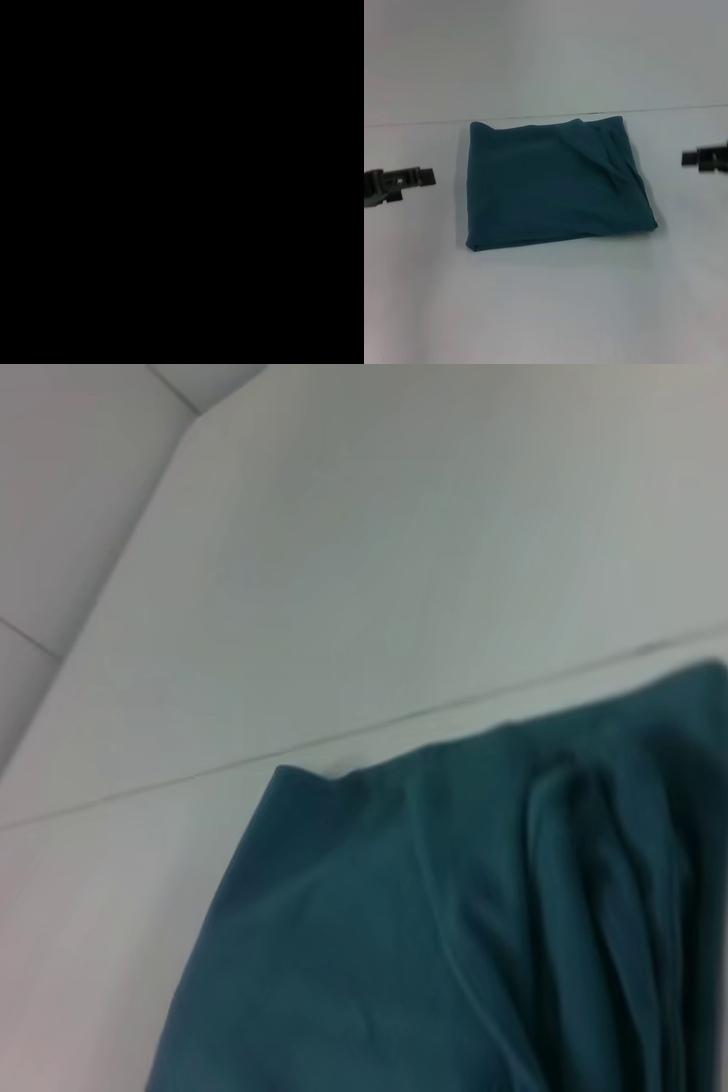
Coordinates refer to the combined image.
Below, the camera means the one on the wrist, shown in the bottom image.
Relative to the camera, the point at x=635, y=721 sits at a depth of 38.7 cm.
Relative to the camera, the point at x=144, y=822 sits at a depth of 65.6 cm.
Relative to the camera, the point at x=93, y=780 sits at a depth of 76.5 cm.
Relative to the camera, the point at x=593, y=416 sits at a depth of 54.9 cm.
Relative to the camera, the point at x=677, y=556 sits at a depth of 42.7 cm.
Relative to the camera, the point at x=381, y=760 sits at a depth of 49.9 cm.
